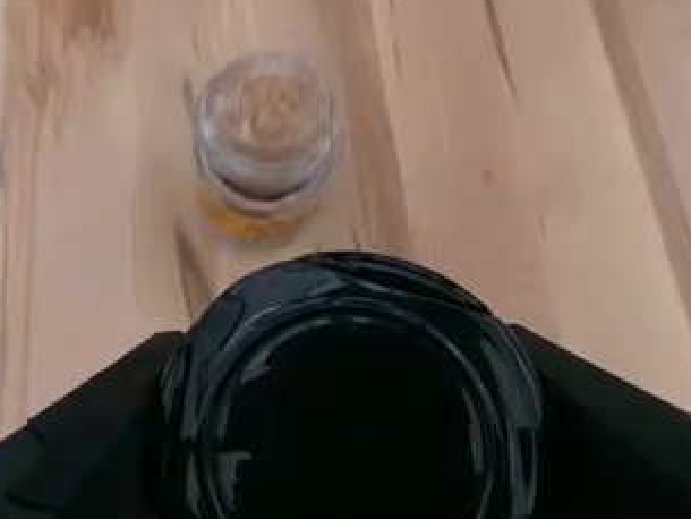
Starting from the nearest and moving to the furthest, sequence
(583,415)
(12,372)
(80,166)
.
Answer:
(583,415) < (12,372) < (80,166)

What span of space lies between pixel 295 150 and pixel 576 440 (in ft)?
0.414

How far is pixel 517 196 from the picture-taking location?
25.9cm

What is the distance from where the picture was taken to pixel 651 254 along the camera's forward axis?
0.853 ft

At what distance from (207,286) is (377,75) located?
101mm

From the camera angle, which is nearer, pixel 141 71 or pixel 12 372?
pixel 12 372

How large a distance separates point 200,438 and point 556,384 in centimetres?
4.1

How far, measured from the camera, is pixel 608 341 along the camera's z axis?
0.246m

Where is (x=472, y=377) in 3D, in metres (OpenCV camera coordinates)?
(0.014, 0.013, 0.082)

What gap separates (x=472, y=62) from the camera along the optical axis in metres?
0.276

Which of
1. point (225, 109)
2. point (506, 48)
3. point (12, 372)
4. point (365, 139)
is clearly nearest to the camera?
point (225, 109)

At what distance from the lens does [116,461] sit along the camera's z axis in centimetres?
7.0

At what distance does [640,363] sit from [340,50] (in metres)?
0.147

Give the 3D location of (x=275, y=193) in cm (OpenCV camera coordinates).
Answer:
(-2.0, -1.8, 19.9)

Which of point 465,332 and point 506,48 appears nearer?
point 465,332

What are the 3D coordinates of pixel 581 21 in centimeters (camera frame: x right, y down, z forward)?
(9.0, -9.2, 29.1)

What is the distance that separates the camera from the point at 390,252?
9.59 inches

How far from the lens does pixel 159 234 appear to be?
0.761 ft

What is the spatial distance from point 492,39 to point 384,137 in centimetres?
6.2

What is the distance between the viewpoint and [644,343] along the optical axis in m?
0.248

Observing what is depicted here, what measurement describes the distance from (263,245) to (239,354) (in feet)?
0.518

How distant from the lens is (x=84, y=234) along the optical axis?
228 mm
